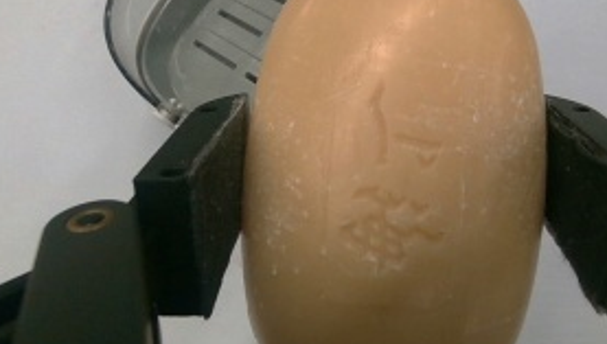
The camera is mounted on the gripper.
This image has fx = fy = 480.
Question: From where this photo was taken, how far away is the oval tan soap bar at (393, 174)? Use a full sentence.
Answer: In camera coordinates, the oval tan soap bar at (393, 174) has a depth of 79 millimeters.

Question: is the spot at (119, 279) further away than 85 millimeters from cam
(yes/no)
Answer: No.

Question: From this vantage point, how far off is the spot at (500, 20)? Use a full sentence.
Answer: The camera sees the spot at (500, 20) at a depth of 85 millimeters.

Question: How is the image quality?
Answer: A bit soft and grainy, with fairly even lighting

Question: From where the camera stands, is the spot at (386, 69) or the spot at (575, 90) closer? Use a full sentence.
Answer: Between the spot at (386, 69) and the spot at (575, 90), the one closer to the camera is the spot at (386, 69).

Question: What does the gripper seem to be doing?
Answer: Holding a bar of soap, near a slotted tray

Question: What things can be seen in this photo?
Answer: A tan soap bar, gripper jaws and a grey slotted tray with a clear rim

